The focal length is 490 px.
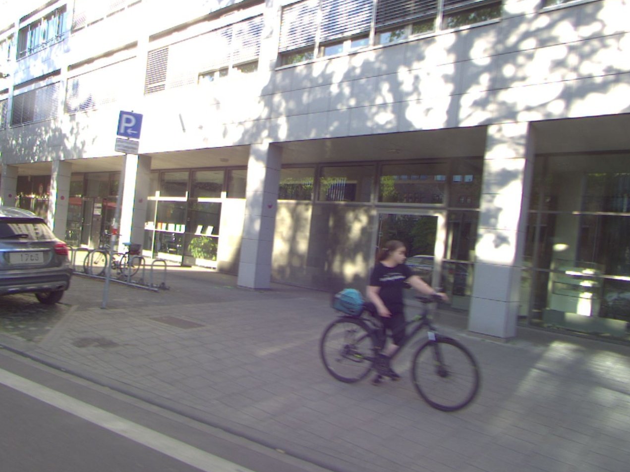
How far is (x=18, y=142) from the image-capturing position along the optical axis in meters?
22.4

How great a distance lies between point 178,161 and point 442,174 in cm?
848

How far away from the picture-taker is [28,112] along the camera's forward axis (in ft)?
72.7

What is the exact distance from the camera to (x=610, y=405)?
603cm

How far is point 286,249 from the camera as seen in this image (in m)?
15.1

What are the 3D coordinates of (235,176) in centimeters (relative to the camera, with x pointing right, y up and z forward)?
(-313, 224, 1888)

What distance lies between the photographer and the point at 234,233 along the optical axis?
1650cm

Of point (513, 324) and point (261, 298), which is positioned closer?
point (513, 324)

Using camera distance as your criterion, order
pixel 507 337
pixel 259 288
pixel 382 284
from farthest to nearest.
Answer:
pixel 259 288, pixel 507 337, pixel 382 284

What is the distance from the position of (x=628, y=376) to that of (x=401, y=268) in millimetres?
4373

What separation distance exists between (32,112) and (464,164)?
19.8 metres

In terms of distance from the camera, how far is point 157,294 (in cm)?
1018

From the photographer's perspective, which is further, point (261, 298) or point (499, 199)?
point (261, 298)

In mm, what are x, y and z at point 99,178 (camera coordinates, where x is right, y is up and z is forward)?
(-11128, 2908, 24230)

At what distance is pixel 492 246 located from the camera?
9040 mm

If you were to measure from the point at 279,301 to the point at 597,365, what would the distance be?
6097mm

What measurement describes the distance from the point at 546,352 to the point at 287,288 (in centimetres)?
739

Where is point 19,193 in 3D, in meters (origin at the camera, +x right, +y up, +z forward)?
(-18.62, 2.62, 28.97)

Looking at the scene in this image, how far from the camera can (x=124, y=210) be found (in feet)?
53.3

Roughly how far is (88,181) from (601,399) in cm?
2540

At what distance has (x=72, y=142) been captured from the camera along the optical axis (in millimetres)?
18947

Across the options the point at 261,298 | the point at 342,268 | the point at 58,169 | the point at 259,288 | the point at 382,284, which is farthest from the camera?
the point at 58,169

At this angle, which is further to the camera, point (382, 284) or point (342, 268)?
point (342, 268)
